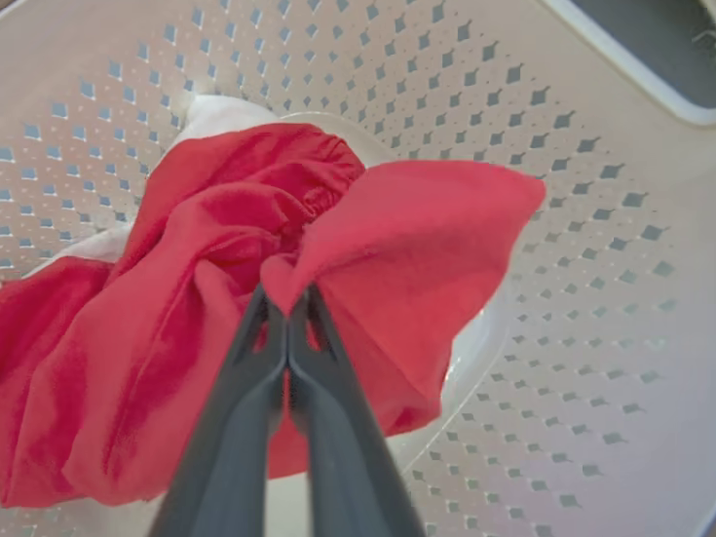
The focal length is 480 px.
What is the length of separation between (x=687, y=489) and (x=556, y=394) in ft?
0.207

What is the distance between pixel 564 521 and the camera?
5.93 inches

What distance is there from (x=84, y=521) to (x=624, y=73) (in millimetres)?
266

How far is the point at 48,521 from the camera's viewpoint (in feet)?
0.605

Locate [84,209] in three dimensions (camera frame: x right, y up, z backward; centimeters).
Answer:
(-12.2, 2.7, -19.8)

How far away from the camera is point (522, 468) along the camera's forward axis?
0.180m

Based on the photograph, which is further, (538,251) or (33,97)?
(538,251)

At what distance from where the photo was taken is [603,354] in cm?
18.3

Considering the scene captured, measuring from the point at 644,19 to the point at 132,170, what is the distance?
0.324 metres

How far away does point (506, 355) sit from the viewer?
8.96 inches

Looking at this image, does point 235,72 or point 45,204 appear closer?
point 45,204

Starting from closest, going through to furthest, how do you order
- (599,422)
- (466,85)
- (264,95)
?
(599,422), (466,85), (264,95)

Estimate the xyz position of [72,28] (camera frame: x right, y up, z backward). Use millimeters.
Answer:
(-90, 77, -137)

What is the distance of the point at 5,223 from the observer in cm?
16.7

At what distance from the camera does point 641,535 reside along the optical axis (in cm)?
12.8

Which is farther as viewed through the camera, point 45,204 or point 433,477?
point 433,477

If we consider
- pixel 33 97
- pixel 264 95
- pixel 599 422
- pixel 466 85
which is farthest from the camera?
pixel 264 95

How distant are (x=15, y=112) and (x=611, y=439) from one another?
21.8 cm

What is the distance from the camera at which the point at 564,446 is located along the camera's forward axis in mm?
172

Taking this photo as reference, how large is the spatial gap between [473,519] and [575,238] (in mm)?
111

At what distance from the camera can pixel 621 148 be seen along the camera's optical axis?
6.63 inches

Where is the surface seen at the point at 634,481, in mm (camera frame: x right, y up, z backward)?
(75, -58, -143)

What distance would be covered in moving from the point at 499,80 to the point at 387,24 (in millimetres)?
48
